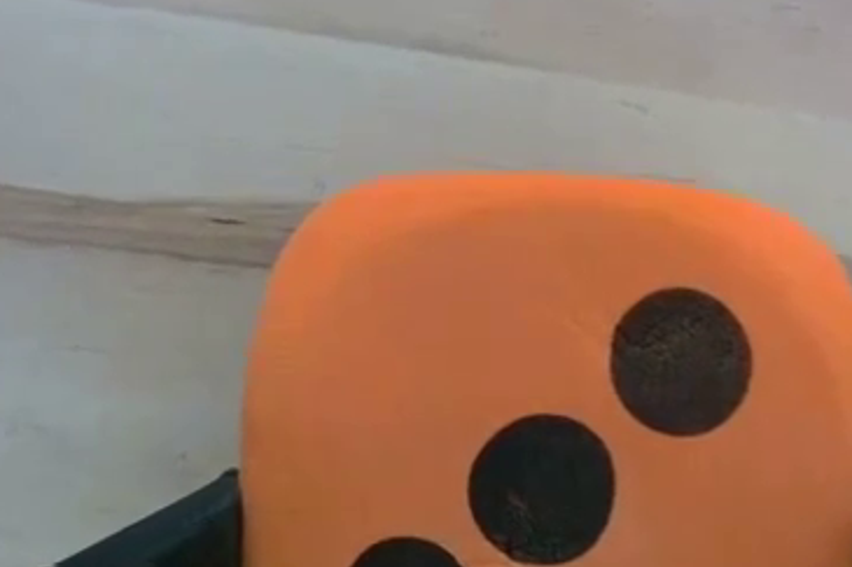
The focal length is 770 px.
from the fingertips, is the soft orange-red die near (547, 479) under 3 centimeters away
yes
